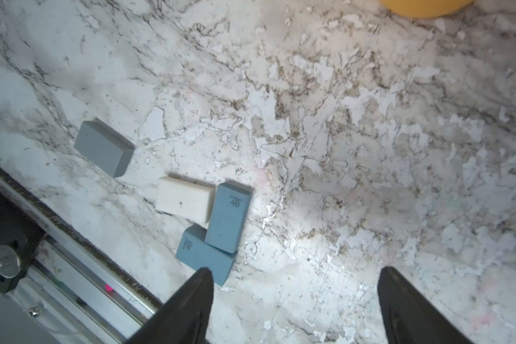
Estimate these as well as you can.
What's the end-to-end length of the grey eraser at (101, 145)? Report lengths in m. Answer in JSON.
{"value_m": 0.047}

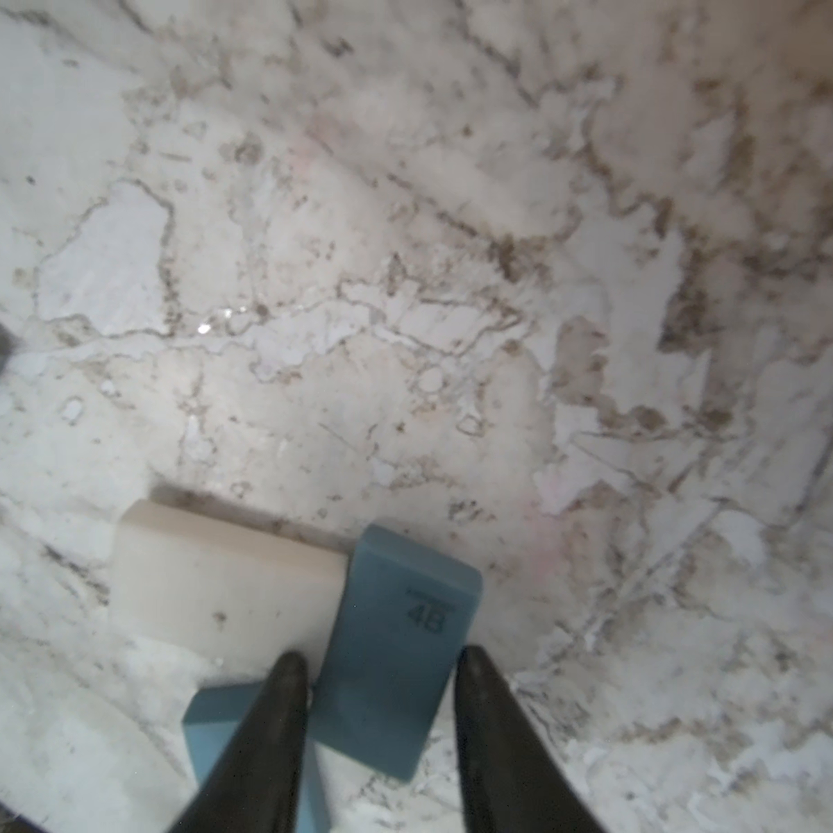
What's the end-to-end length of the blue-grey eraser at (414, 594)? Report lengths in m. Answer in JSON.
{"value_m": 0.045}

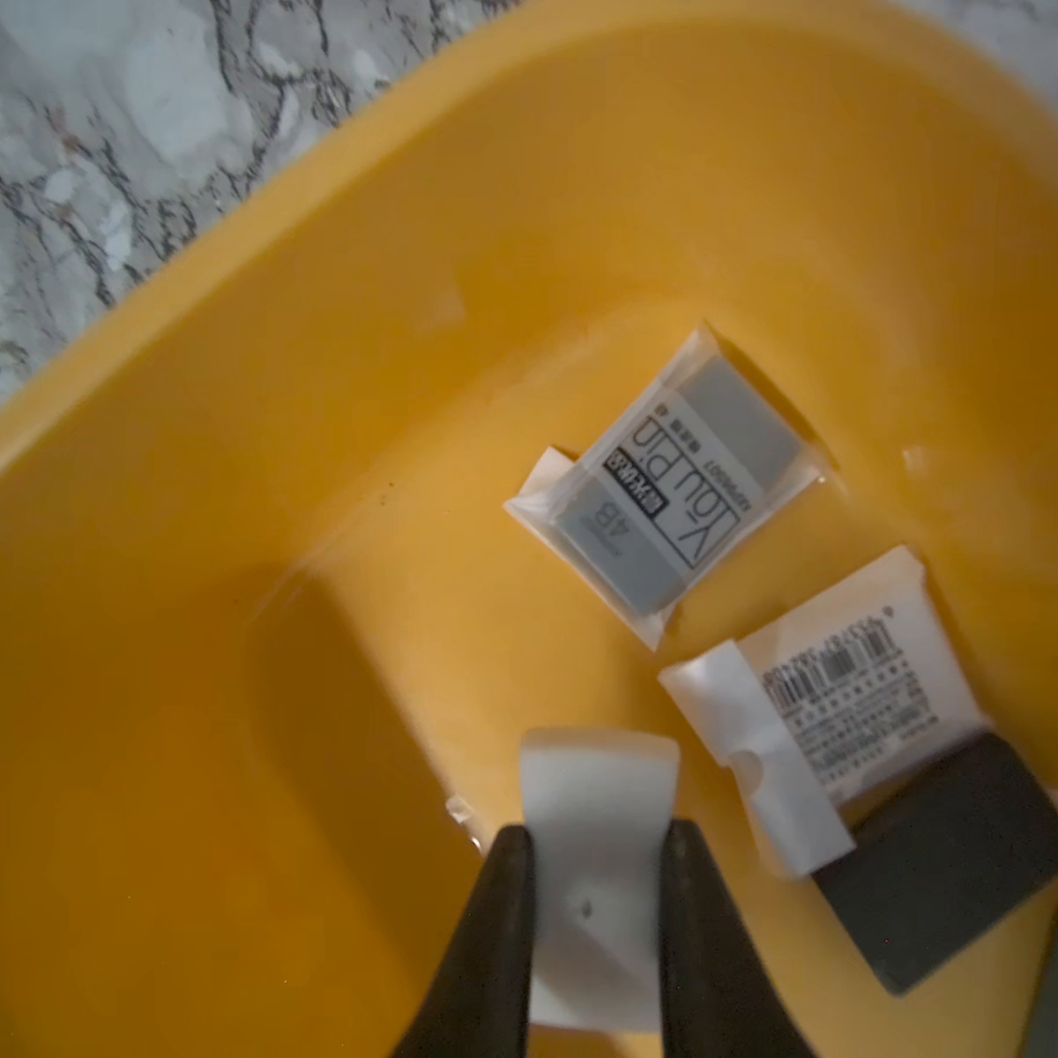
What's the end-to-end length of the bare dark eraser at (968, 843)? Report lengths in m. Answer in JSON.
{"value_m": 0.045}

